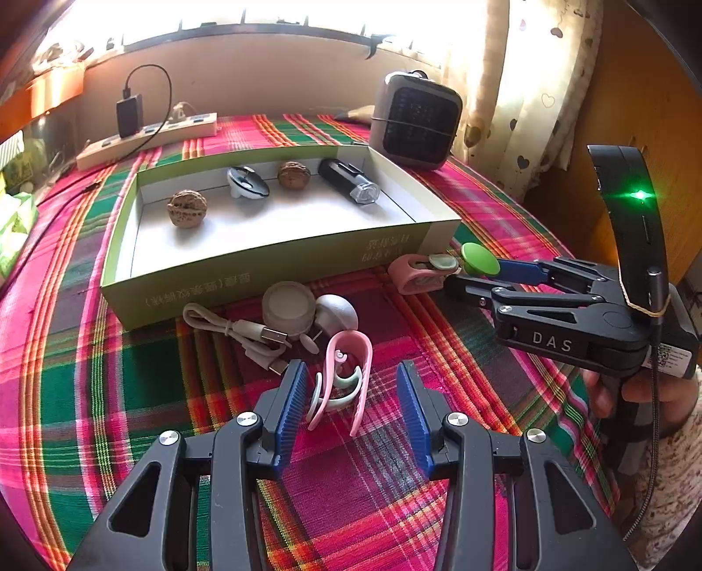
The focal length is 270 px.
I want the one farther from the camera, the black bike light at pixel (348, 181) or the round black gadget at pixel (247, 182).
The black bike light
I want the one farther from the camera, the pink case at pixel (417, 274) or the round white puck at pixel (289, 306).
The pink case
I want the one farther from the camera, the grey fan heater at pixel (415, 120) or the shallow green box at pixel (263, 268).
The grey fan heater
